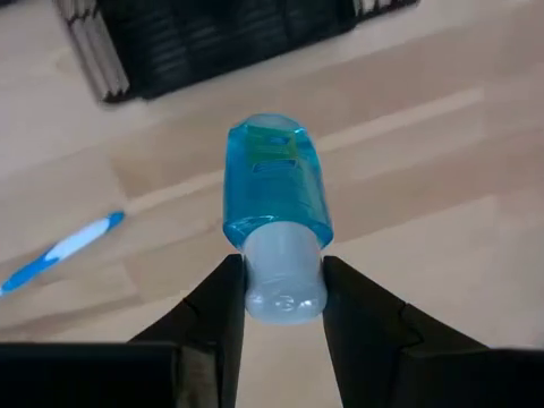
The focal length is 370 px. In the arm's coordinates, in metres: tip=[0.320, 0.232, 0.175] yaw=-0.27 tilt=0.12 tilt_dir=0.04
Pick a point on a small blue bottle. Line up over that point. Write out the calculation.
Small blue bottle: pixel (275, 186)
Going straight down, the gripper lands at: (280, 271)
Offset right in the picture ~ 0.001 m
Offset up in the picture ~ 0.021 m
Picture right, in the arm's axes = (cos(yaw), sin(yaw)) = (cos(-0.27), sin(-0.27)) = (0.964, -0.267)
Picture up, in the arm's axes = (-sin(yaw), cos(yaw)) = (0.267, 0.964)
Move = offset right * picture right + offset up * picture up = 0.001 * (0.964, -0.267) + 0.021 * (0.267, 0.964) = (0.007, 0.020) m
New position = tip + move = (0.320, 0.232) + (0.007, 0.020) = (0.327, 0.252) m
Distance to move = sqrt(0.007**2 + 0.020**2) = 0.021 m
Lined up before the move (within 0.02 m)? 0.021 >= 0.02, so no
